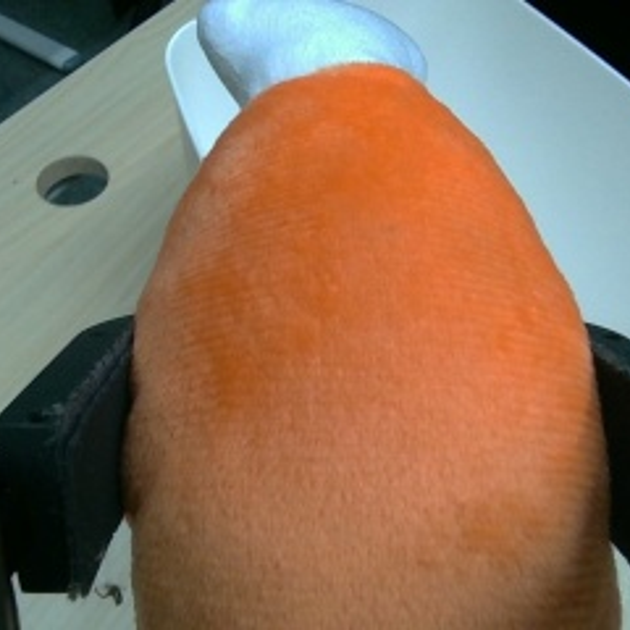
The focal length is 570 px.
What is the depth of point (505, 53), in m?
0.300
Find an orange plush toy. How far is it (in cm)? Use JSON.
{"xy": [366, 447], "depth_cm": 6.3}
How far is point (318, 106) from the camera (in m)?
0.083
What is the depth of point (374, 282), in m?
0.069
